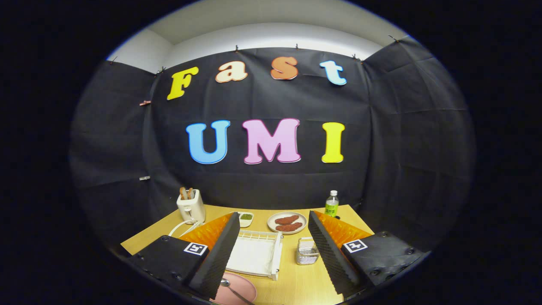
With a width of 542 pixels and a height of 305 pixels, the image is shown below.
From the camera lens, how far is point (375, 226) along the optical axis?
0.707 metres

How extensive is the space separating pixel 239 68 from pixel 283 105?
0.468 meters

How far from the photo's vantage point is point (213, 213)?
2.345 ft

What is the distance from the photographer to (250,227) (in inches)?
23.40

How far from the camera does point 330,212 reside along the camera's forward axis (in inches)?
21.63

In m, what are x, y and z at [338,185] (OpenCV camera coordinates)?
(0.458, 0.256, 0.858)

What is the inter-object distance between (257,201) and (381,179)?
0.901 m

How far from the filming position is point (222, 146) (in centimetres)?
83.5

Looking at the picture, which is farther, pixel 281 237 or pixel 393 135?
pixel 393 135

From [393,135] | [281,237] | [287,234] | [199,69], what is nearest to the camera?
[281,237]

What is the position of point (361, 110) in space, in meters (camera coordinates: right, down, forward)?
(0.668, -0.366, 0.841)

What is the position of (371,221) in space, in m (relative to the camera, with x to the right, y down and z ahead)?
(0.791, 0.623, 0.762)

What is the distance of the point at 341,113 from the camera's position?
83.8cm

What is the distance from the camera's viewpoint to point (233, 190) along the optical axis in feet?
2.784

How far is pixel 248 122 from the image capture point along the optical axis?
0.831 m

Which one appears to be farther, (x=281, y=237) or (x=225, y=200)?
(x=225, y=200)

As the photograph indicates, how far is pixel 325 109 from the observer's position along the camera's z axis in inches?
32.87

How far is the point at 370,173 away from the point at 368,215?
40.0cm

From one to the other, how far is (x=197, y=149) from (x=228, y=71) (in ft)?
2.168

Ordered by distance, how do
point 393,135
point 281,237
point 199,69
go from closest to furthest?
point 281,237 < point 393,135 < point 199,69

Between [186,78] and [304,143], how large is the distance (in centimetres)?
106.0

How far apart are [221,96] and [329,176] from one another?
3.077 feet
